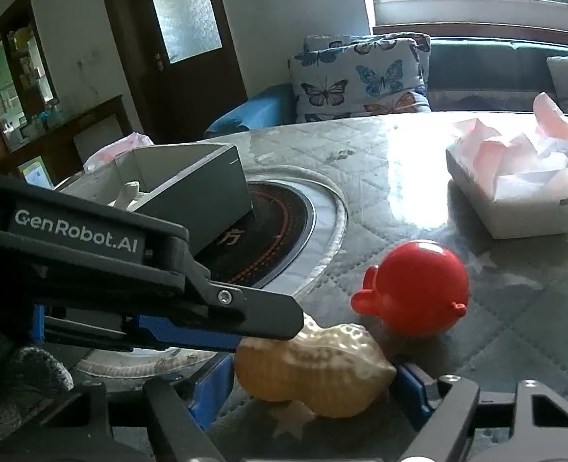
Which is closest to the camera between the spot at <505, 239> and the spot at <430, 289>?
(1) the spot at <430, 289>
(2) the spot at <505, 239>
(1)

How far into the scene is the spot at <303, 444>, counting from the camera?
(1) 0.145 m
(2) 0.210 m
(1)

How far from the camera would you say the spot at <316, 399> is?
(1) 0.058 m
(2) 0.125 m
(2)

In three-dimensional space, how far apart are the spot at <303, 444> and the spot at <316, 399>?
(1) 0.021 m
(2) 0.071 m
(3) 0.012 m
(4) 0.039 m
(4)

